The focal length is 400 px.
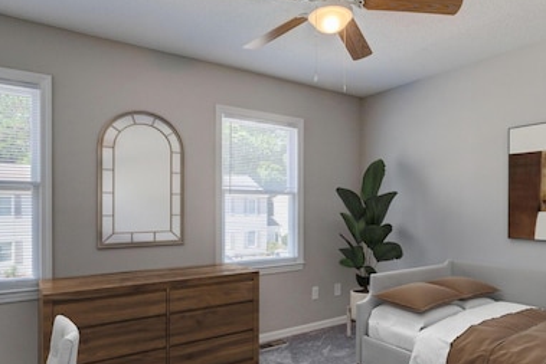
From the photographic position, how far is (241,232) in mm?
3983

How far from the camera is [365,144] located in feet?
15.7

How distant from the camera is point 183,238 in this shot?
359cm

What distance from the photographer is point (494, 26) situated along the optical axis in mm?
2933

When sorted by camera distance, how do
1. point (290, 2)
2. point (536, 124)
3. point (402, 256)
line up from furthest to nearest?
point (402, 256), point (536, 124), point (290, 2)

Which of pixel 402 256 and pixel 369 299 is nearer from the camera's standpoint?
pixel 369 299

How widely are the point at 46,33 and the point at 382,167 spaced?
3.02m

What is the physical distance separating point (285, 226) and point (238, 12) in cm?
221

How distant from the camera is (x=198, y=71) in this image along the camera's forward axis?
3.76 meters

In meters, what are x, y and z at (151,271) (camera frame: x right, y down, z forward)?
(-0.99, 0.75, 3.34)

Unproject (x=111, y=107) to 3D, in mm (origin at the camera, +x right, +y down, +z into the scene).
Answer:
(-1263, -572, 3338)

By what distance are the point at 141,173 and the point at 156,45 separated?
1047 millimetres

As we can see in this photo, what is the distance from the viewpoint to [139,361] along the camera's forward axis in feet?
8.97

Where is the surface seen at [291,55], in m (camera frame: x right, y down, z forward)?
(0.17, -1.07, 3.57)

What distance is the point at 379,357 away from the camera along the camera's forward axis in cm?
281

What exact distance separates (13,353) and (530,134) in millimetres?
4236

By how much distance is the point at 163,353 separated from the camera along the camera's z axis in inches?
111

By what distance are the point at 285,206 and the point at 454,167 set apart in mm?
1731

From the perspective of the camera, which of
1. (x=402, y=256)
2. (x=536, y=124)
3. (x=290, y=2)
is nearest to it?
(x=290, y=2)

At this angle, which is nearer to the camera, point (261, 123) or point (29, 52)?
point (29, 52)

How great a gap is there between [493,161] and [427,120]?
2.77 ft

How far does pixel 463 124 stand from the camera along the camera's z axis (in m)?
3.73

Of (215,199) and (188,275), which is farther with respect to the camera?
(215,199)
